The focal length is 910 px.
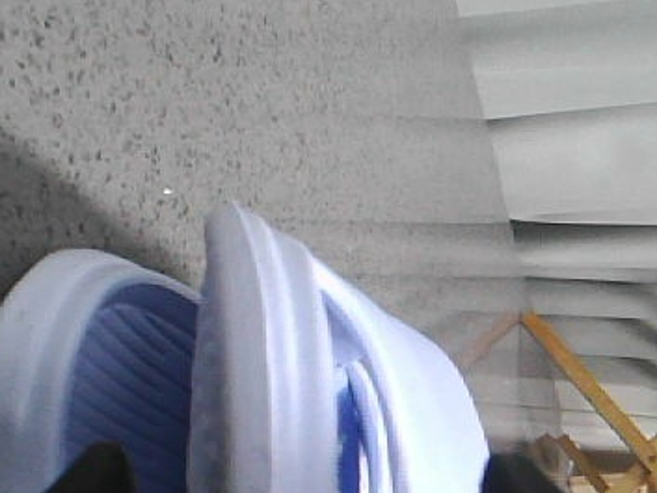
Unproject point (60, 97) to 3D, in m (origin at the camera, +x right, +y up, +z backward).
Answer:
(-0.062, 0.034, -0.212)

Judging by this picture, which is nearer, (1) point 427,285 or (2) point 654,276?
(1) point 427,285

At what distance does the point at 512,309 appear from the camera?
33.63 inches

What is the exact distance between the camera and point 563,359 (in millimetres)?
893

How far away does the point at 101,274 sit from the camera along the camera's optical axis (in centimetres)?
20.0

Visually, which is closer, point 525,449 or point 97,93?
point 97,93

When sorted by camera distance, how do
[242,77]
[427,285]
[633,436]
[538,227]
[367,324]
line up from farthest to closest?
[538,227] → [633,436] → [427,285] → [242,77] → [367,324]

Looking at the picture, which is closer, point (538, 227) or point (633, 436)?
point (633, 436)

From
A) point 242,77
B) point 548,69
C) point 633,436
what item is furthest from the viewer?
point 633,436

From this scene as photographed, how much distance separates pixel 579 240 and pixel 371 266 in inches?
20.34

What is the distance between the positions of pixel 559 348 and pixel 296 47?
626mm

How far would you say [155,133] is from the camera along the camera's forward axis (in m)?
0.252

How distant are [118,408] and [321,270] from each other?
2.71 inches

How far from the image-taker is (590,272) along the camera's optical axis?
0.960m

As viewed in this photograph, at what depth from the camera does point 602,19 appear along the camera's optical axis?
24.53 inches

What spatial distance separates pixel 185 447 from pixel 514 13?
0.499 m

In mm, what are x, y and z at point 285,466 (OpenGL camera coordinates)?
(-5, -27, -112)

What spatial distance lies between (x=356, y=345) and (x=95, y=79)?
106mm

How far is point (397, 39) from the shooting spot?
0.476 metres

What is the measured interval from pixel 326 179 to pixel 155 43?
0.456 ft

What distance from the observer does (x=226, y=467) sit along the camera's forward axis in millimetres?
111

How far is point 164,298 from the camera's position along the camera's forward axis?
0.693 feet

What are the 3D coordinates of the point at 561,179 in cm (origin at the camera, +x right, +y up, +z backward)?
(20.3, 5.8, -80.5)
